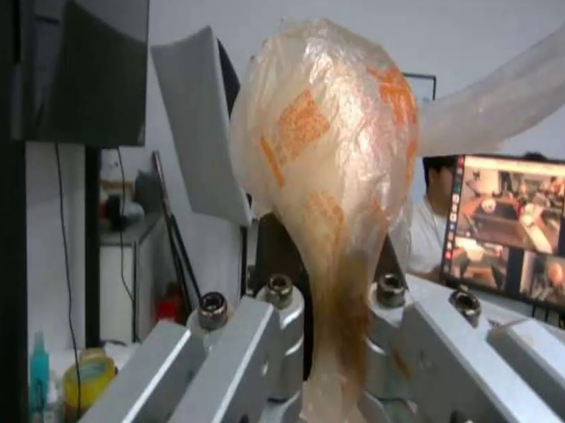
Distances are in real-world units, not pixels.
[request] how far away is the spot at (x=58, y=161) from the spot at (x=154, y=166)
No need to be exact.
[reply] Approx. 160 centimetres
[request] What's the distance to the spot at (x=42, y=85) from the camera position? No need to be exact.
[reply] Approx. 62 centimetres
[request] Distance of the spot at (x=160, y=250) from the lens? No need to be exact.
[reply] Approx. 273 centimetres
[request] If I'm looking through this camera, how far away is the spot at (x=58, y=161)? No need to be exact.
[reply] Approx. 109 centimetres
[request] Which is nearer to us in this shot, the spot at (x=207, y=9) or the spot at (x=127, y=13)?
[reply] The spot at (x=127, y=13)
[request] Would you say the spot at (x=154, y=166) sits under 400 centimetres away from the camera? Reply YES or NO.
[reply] YES
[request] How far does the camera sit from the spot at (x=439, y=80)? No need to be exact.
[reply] Approx. 292 centimetres
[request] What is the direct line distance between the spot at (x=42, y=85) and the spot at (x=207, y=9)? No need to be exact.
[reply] Approx. 230 centimetres
